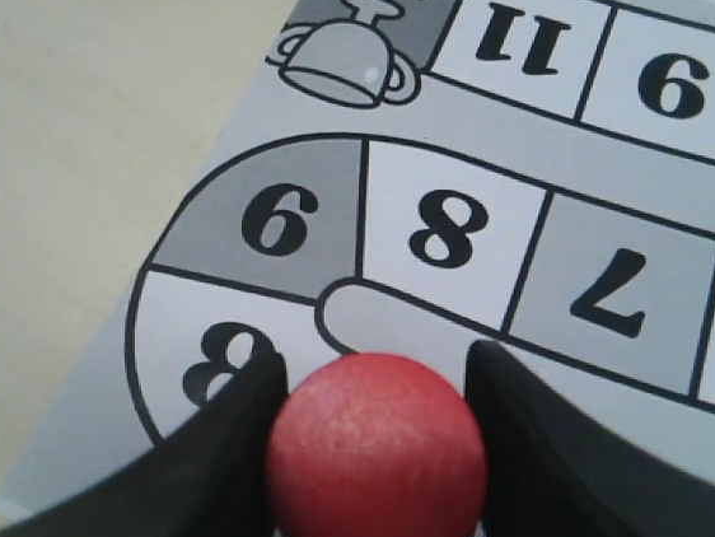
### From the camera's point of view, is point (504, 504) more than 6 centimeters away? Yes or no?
Yes.

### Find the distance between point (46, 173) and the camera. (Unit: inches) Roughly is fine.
7 inches.

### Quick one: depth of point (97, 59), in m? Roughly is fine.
0.19 meters.

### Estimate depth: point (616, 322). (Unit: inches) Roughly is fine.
6 inches.

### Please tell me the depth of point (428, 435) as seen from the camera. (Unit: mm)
94 millimeters.

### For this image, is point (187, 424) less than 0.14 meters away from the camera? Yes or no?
Yes.

